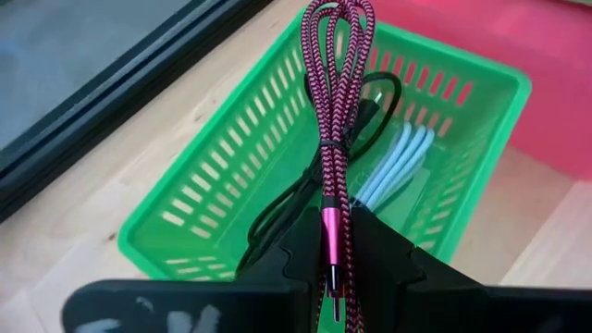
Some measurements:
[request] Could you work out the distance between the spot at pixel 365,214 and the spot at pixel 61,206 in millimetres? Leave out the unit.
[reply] 205
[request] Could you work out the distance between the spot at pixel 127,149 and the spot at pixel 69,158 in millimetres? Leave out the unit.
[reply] 39
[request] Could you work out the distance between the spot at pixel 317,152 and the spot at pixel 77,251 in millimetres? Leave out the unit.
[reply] 160
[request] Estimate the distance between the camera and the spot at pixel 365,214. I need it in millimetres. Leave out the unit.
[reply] 98
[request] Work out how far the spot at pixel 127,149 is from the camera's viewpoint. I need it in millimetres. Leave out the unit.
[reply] 209
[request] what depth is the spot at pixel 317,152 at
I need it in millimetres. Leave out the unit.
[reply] 181
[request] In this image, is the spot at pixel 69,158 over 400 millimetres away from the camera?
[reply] No.
